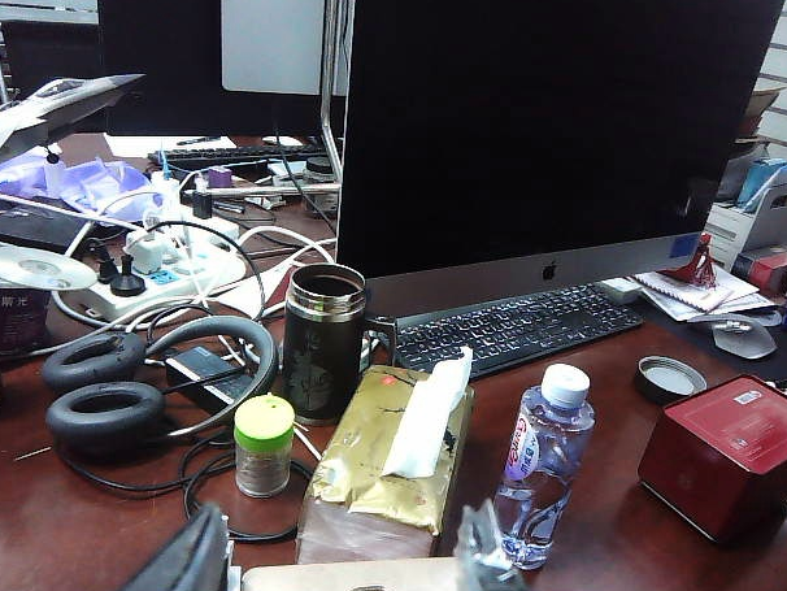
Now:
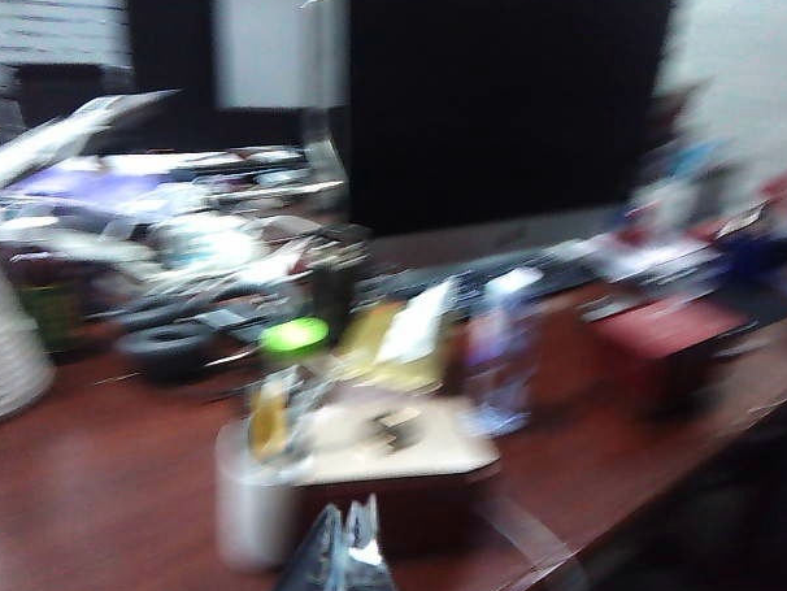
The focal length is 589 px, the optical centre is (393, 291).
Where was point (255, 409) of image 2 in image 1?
hidden
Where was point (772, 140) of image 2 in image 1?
out of view
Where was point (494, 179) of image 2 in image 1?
[527, 209]
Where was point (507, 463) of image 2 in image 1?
out of view
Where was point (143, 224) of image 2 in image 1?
[103, 229]
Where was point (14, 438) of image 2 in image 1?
out of view
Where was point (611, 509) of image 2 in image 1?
out of view
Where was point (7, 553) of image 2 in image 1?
out of view
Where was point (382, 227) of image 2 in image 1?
[386, 265]
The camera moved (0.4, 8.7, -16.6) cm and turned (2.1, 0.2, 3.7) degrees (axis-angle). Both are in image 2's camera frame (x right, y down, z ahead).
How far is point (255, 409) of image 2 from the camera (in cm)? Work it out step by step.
Match in image 1: hidden, so can't triangulate
Depth ~ 49.7 cm
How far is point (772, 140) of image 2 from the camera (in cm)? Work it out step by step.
Match in image 1: out of view, so can't triangulate
Depth ~ 137.9 cm
